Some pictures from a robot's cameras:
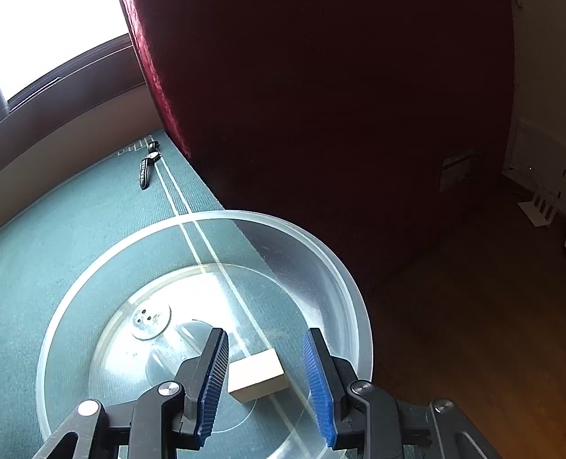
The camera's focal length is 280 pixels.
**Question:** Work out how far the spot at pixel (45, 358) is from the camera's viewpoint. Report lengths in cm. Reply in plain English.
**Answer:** About 12.8 cm from the camera.

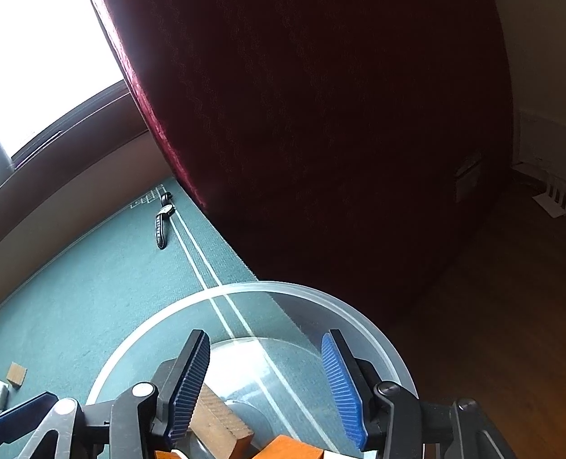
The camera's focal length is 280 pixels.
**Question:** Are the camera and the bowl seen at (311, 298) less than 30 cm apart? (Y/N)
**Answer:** Y

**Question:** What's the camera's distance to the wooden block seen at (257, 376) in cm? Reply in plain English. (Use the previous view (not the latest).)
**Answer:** I'd estimate 12.4 cm.

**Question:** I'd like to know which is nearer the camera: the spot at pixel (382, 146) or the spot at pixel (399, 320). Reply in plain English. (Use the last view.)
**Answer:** The spot at pixel (382, 146) is in front.

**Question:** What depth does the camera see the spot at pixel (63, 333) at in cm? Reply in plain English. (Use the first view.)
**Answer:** About 15.2 cm.

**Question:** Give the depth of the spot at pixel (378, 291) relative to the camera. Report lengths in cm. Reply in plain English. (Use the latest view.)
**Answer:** About 74.3 cm.

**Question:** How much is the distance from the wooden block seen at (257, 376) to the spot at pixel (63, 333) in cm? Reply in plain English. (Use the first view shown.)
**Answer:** 15.7 cm

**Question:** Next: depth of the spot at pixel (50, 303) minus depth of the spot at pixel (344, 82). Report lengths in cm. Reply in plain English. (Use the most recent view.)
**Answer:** Depth difference is -14.4 cm.

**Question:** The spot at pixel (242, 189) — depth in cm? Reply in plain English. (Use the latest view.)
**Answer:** I'd estimate 45.6 cm.

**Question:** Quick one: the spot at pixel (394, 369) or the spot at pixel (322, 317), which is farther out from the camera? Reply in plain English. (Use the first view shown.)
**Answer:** The spot at pixel (394, 369) lies farther out.

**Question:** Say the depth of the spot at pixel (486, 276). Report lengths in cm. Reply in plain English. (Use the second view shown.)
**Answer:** Its depth is about 87.1 cm.

